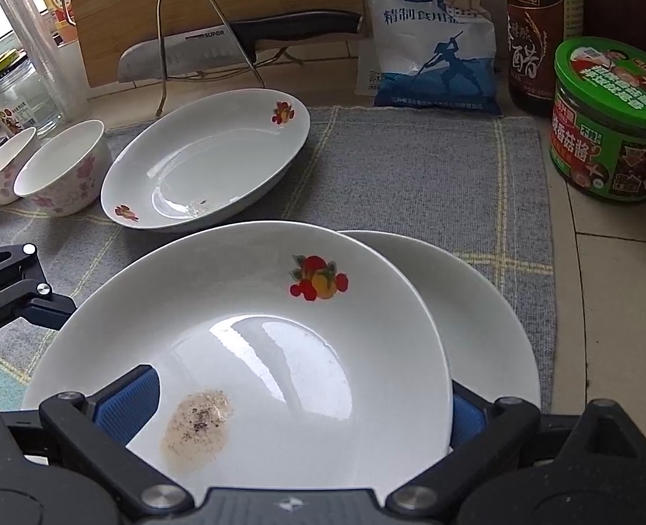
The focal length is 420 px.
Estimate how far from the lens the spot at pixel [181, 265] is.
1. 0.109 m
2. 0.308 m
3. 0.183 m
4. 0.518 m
3
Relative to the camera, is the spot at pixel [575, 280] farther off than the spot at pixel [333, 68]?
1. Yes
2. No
2
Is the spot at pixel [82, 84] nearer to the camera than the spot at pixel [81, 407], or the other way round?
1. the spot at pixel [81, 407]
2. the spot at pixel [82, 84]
1
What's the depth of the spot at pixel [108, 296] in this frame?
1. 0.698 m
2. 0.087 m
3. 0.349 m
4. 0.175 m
4
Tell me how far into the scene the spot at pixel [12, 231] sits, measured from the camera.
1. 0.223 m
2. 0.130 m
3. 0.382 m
3
